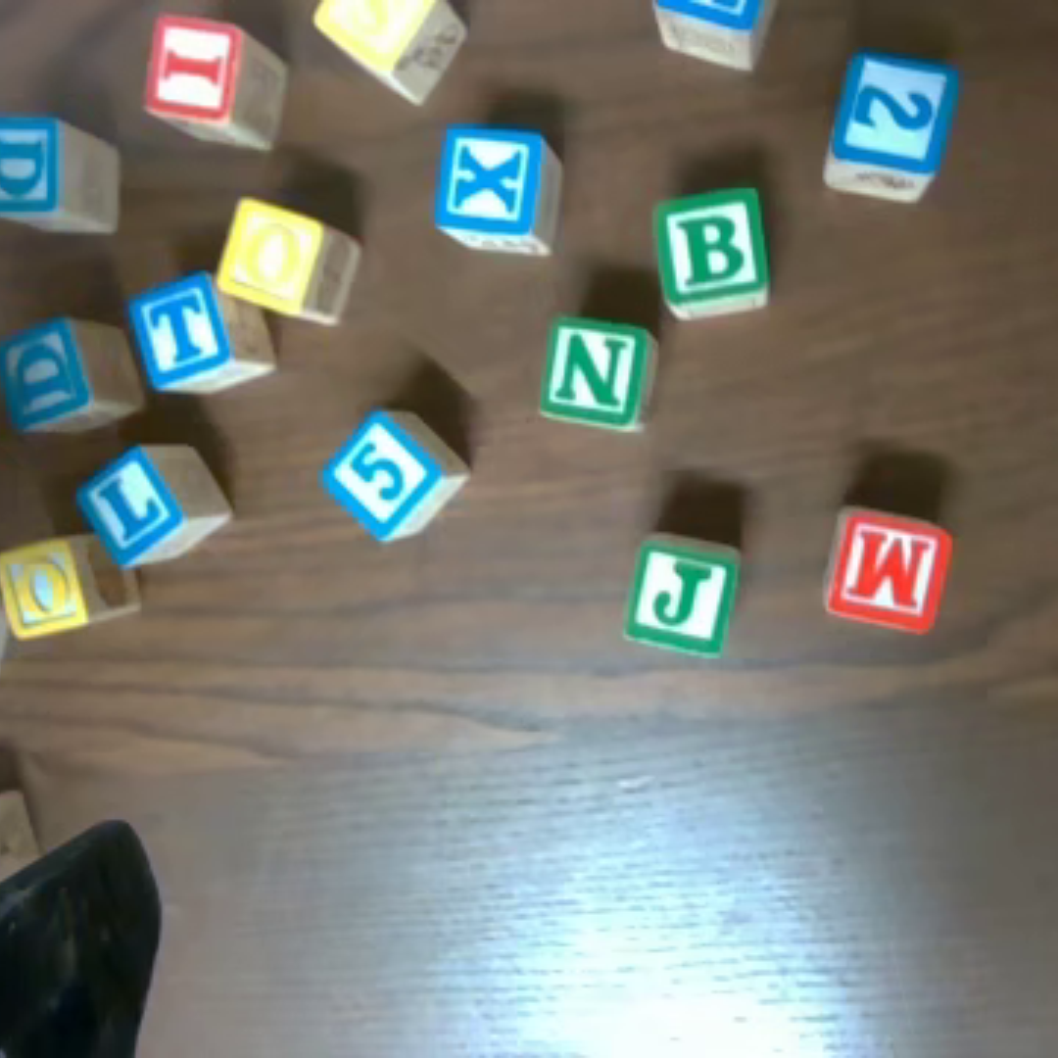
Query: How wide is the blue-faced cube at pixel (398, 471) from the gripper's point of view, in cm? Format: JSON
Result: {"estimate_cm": 3.5}
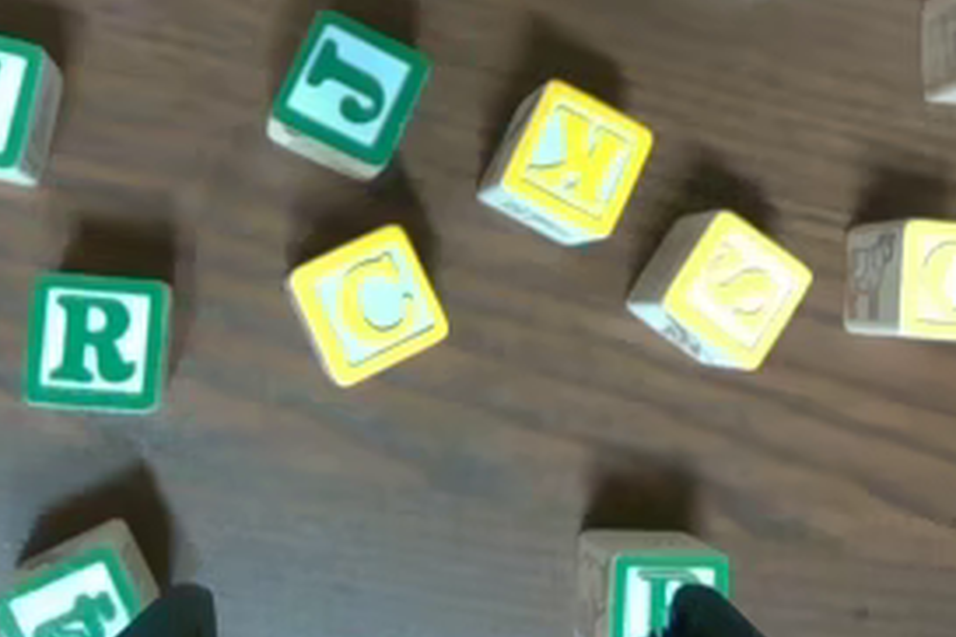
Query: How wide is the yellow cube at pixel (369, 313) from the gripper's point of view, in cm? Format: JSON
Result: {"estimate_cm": 3.0}
